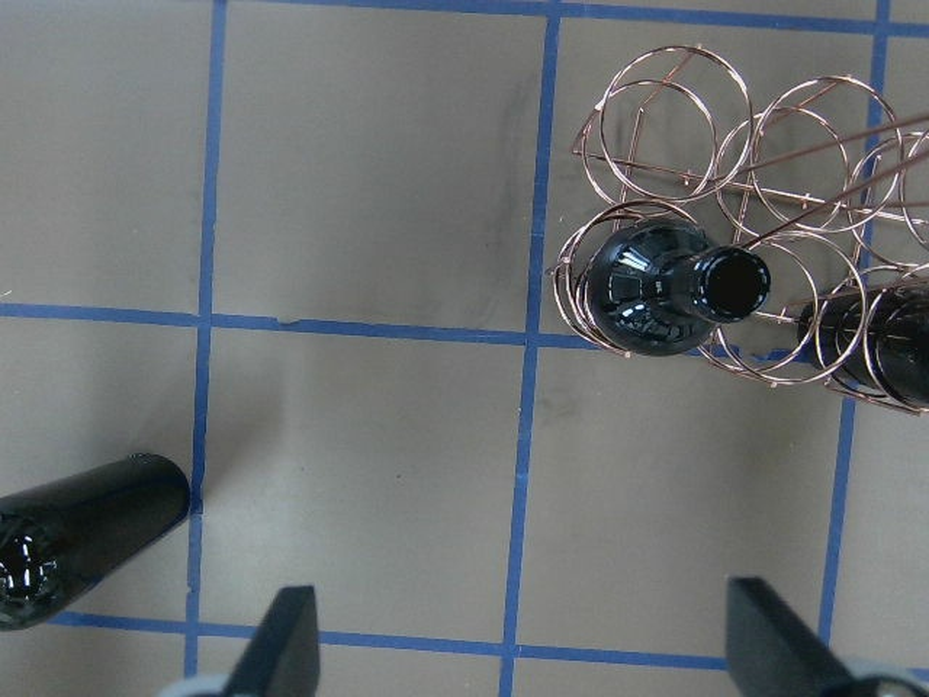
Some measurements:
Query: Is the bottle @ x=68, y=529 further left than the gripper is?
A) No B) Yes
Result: B) Yes
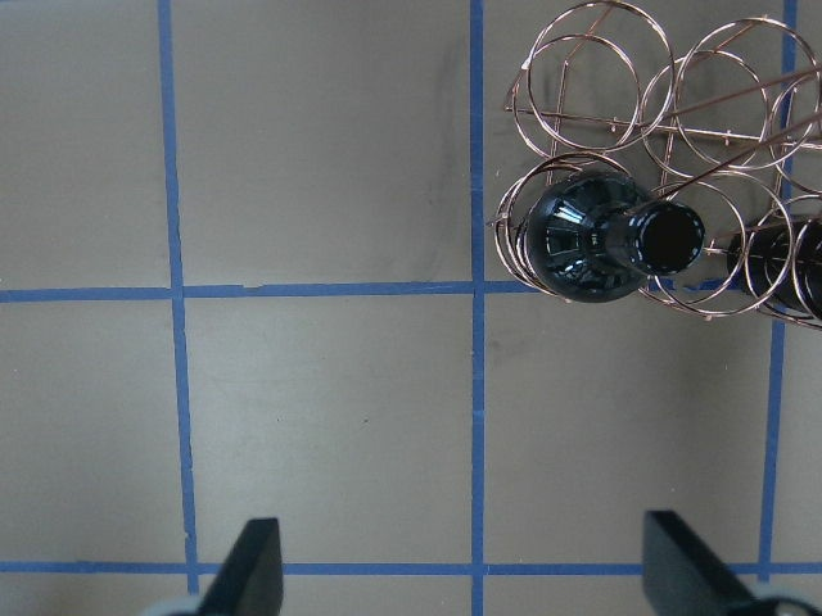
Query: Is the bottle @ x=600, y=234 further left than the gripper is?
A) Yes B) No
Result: B) No
